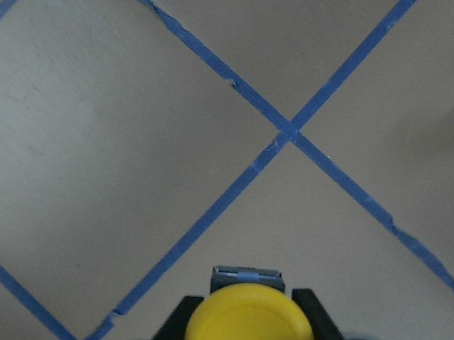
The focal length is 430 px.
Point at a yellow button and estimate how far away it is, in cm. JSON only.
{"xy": [249, 334], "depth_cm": 13.0}
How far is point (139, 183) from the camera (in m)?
0.342
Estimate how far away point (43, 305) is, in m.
0.346
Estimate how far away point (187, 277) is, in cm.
34.0
